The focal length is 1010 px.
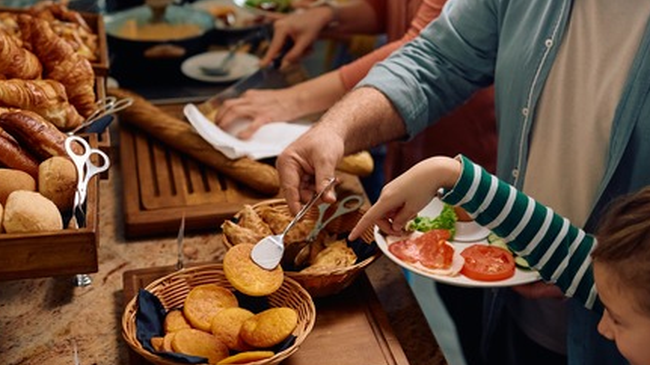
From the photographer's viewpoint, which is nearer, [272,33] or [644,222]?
[644,222]

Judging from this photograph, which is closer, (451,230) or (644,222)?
(644,222)

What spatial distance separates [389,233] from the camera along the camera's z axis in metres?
1.59

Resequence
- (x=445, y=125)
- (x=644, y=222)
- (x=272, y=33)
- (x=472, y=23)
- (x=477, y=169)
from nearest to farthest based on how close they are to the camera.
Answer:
(x=644, y=222), (x=477, y=169), (x=472, y=23), (x=445, y=125), (x=272, y=33)

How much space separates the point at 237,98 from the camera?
7.47ft

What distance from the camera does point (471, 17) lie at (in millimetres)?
1920

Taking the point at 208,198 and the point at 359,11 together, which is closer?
the point at 208,198

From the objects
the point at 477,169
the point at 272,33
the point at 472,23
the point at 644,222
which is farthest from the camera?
the point at 272,33

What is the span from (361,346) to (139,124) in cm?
92

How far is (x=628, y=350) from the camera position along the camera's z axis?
4.14 feet

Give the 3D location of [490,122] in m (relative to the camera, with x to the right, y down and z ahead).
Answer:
(0.39, -0.14, 2.37)

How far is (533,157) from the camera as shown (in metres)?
1.79

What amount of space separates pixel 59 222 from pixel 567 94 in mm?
866

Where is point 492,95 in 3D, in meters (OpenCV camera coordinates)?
(0.40, -0.20, 2.36)

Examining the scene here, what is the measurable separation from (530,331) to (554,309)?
0.29 ft

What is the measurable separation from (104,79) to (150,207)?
318 mm

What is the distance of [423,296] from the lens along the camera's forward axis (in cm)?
379

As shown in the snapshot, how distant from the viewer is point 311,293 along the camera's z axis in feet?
5.24

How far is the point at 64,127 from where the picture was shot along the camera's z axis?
1779 millimetres

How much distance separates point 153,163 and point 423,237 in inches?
27.9

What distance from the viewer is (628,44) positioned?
162cm

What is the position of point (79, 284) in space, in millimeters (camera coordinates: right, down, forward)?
(-412, 171, 1724)

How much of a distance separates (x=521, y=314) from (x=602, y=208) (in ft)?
1.18
